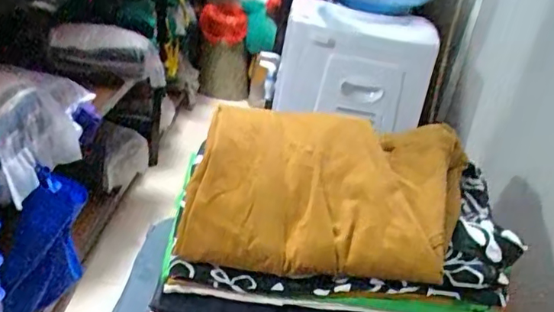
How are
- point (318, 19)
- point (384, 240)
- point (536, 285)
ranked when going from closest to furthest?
point (384, 240) < point (536, 285) < point (318, 19)

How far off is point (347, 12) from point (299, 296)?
25.86 inches

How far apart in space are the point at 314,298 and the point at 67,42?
2012 millimetres

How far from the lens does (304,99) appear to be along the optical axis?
3.961 feet

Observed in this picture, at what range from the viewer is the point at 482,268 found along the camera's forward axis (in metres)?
0.537

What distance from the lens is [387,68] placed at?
0.939 meters

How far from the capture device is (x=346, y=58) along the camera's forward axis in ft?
3.228

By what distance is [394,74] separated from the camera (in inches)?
35.76

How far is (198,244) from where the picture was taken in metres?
0.517

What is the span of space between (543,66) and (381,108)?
32.3 centimetres

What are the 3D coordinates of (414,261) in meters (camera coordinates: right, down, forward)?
(0.131, 0.100, 0.494)

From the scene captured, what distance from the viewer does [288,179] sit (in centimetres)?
55.6

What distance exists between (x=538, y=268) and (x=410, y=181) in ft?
0.790

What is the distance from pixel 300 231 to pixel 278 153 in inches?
4.24

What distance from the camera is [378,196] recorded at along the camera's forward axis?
563 mm

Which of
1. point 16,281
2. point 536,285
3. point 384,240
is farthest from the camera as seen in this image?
point 16,281

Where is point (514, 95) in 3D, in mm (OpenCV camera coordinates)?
(489, -125, 1069)

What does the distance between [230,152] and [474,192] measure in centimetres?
31.0

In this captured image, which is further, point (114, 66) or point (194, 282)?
point (114, 66)

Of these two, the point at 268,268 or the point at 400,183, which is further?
the point at 400,183

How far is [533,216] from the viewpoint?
2.314 feet

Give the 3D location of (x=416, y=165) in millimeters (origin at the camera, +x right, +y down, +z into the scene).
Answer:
(162, 11, 606)

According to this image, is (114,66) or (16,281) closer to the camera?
(16,281)
